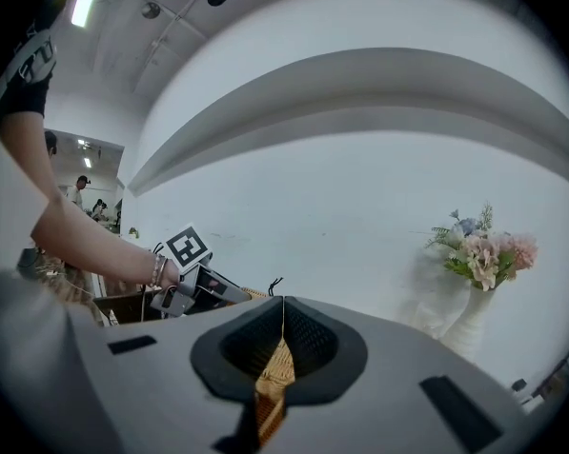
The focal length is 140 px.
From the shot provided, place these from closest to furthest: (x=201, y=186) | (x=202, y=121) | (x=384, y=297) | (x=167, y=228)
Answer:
(x=384, y=297) → (x=202, y=121) → (x=201, y=186) → (x=167, y=228)

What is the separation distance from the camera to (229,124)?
0.56m

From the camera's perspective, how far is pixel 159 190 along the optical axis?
3.336 feet

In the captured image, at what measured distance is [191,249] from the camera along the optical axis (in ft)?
0.70

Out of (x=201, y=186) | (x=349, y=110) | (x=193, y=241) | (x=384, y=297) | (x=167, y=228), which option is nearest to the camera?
(x=193, y=241)

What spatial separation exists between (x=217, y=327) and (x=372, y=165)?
17.48 inches

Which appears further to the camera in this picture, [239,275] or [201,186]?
[201,186]

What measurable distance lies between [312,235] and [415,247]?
0.28 m

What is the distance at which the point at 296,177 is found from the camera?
0.44m

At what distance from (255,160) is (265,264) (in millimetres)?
384

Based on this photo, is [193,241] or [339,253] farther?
[339,253]

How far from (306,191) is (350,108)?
31.0 cm

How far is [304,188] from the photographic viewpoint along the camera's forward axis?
1.390 feet

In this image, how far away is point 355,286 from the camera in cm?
34.9

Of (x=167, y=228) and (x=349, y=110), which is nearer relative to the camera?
(x=349, y=110)

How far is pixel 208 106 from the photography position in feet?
1.41

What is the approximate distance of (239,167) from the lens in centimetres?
55.2

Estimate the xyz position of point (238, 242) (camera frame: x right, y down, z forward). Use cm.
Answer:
(-17.6, 5.8, 53.9)

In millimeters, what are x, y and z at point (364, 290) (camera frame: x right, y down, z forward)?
(214, 171, 336)

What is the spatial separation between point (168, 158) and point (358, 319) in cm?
132.0

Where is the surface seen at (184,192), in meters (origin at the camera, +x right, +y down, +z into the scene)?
(-0.610, -0.211, 0.768)

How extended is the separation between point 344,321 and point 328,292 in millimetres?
351

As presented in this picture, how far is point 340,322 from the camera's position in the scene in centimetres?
6.8
